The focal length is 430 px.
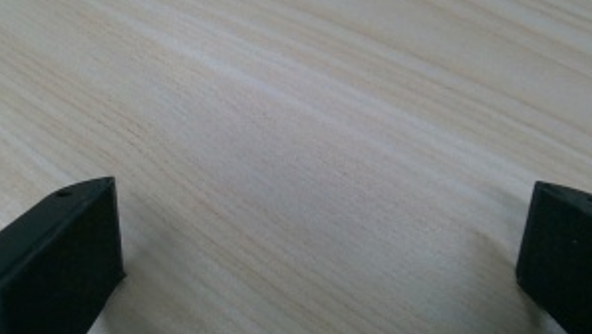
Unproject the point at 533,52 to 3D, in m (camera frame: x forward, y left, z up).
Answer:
(0.132, -0.071, 0.034)

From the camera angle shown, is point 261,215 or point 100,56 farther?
point 100,56

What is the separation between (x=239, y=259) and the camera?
98 mm

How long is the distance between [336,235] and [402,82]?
0.165 feet

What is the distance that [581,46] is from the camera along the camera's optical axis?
13.3 cm

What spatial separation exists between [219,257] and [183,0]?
0.085 metres

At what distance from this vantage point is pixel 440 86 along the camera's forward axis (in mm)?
124

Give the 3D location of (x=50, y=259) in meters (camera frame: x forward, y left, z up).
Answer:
(0.060, 0.035, -0.013)

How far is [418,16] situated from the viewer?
13.7cm

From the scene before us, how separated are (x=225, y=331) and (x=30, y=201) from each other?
5.7cm

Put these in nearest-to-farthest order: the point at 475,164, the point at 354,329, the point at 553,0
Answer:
the point at 354,329, the point at 475,164, the point at 553,0

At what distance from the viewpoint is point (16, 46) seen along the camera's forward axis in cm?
12.5

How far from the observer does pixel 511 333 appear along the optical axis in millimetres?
94

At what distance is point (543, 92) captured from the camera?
12.5 centimetres

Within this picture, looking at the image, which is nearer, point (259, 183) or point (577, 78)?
point (259, 183)

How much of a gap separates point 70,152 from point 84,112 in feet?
0.041

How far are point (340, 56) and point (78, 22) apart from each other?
0.082m

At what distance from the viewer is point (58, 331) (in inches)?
2.45

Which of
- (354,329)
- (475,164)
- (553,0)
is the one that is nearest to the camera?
(354,329)

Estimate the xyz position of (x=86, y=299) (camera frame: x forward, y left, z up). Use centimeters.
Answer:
(7.0, 3.5, -2.2)

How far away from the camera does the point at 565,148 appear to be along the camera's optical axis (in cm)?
11.7

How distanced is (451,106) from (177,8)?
0.088 metres

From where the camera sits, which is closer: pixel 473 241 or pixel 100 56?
pixel 473 241
